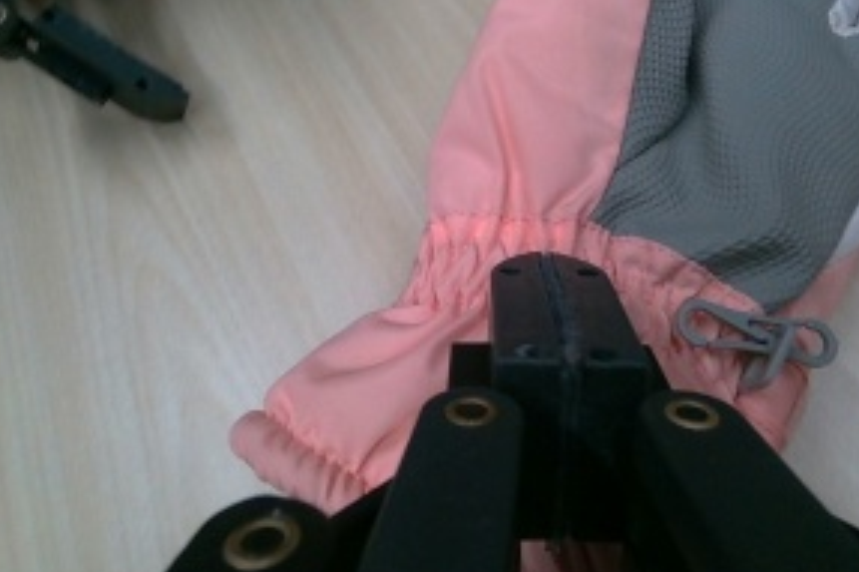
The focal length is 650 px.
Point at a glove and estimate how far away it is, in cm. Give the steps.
Position in the image: (710, 91)
Endpoints: (451, 103), (816, 316)
Size in the image = sqrt((816 - 451)**2 + (316 - 103)**2) = 423 px
Real size ~ 9.5 cm
Distance from the camera = focal length * real size / size in the image = 650 * 9.5 / 423 = 14.6 cm
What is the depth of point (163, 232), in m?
0.189
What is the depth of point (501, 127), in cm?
15.3
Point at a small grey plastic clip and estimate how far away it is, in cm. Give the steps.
Position in the image: (767, 333)
Endpoints: (747, 391), (760, 315)
Size in the image = sqrt((760 - 747)**2 + (391 - 315)**2) = 77 px
Real size ~ 1.4 cm
Distance from the camera = focal length * real size / size in the image = 650 * 1.4 / 77 = 11.8 cm
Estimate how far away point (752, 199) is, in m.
0.130
